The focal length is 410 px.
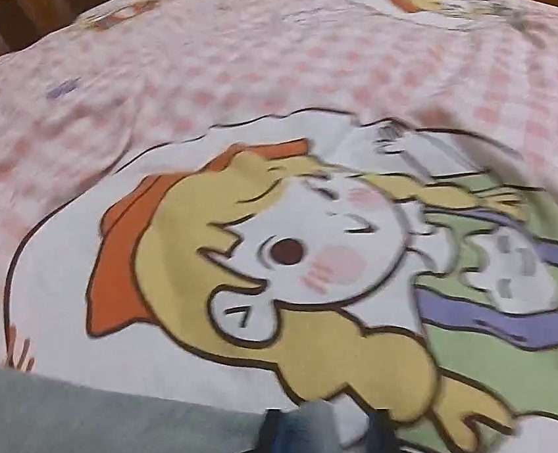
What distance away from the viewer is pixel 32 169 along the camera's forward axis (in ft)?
1.155

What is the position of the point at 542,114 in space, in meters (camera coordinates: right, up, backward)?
(0.194, 0.099, -0.257)

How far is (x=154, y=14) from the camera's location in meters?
0.666

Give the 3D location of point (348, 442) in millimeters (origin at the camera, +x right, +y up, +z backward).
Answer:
(20, -63, -106)

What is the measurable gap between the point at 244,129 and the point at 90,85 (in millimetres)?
255

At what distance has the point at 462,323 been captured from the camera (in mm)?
137

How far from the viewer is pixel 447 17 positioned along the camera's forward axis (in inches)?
19.48

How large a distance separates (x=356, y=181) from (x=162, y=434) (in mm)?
164

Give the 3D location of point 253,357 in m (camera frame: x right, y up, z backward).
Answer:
(-0.010, -0.046, -0.137)

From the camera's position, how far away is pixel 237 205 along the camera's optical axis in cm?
20.2

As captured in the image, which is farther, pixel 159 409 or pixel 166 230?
pixel 166 230

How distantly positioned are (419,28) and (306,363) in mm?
448

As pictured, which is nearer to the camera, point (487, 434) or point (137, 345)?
point (487, 434)

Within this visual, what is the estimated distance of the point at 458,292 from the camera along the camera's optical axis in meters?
0.149

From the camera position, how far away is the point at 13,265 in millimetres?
203

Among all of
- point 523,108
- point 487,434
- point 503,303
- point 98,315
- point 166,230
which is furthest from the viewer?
point 523,108

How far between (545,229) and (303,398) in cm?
14.3

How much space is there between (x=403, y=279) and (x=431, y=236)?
0.032 meters

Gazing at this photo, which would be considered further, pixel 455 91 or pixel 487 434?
pixel 455 91

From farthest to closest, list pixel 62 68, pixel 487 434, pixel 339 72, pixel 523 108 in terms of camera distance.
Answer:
pixel 62 68, pixel 339 72, pixel 523 108, pixel 487 434

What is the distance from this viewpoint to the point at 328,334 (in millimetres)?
139

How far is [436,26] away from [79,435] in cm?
54.1

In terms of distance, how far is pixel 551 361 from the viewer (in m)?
0.122
